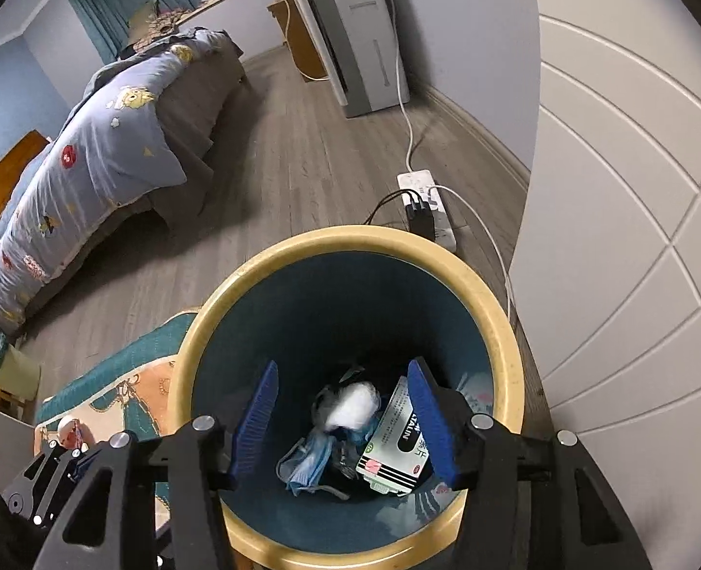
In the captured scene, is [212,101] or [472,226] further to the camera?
[212,101]

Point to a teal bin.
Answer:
[347,553]

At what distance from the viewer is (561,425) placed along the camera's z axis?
0.288m

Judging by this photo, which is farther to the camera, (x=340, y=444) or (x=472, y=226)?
(x=472, y=226)

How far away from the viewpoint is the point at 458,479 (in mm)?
63

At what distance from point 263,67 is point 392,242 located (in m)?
2.653

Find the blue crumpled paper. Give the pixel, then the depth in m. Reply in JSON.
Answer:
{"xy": [310, 461], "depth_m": 0.264}

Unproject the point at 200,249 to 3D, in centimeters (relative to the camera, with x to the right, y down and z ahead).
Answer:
(-41.2, -10.0, 74.3)

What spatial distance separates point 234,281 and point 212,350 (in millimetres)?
65

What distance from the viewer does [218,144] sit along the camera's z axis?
3.718ft

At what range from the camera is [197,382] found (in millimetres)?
220

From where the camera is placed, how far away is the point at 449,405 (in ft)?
0.291

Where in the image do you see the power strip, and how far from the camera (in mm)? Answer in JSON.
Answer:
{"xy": [443, 225], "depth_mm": 527}

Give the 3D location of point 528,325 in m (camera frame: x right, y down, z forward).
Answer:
(0.261, 0.057, 0.378)

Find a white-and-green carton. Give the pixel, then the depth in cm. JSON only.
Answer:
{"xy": [397, 441], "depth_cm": 28.3}

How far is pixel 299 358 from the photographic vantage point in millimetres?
327

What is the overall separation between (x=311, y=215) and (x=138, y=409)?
55.2cm

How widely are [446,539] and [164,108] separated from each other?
1.054 m

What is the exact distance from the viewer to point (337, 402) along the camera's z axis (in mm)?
313

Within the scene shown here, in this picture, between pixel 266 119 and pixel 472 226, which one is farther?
pixel 266 119

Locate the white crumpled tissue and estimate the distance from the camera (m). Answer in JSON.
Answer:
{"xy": [355, 402], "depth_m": 0.306}

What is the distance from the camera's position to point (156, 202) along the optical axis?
74.0 cm
